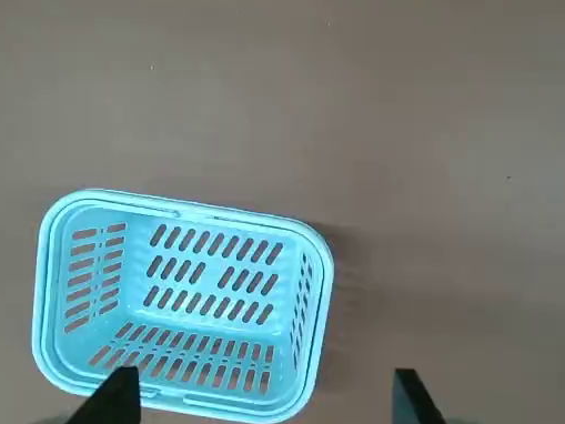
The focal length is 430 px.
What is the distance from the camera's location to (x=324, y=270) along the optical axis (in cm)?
45.7

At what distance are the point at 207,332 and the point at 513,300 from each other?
0.46 meters

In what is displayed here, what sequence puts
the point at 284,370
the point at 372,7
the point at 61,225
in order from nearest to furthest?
1. the point at 61,225
2. the point at 284,370
3. the point at 372,7

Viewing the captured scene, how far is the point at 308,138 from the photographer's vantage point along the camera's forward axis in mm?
624

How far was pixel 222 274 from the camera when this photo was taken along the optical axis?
64.3cm

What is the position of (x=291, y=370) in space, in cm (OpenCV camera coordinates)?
(1.1, 19.5, 52.1)

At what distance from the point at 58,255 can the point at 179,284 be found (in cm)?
19.9

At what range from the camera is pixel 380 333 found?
64.0 cm

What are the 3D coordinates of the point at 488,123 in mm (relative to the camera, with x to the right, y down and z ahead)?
(294, -125, 611)

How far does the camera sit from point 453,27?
0.60 metres

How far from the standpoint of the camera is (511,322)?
62.9 centimetres

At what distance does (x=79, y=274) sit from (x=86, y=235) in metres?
0.05

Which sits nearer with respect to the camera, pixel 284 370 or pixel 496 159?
pixel 284 370

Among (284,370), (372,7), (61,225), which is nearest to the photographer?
(61,225)

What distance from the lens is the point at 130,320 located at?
63.9cm

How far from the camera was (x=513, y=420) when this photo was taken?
2.096ft

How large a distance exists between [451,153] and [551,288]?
25.2 centimetres

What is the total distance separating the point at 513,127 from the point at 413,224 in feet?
0.64

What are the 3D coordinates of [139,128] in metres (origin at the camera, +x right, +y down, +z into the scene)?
(-0.208, -0.121, 0.635)

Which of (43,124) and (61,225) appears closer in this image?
(61,225)

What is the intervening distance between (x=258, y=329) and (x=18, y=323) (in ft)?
1.23

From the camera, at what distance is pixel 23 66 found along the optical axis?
637 millimetres

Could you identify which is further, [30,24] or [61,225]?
[30,24]
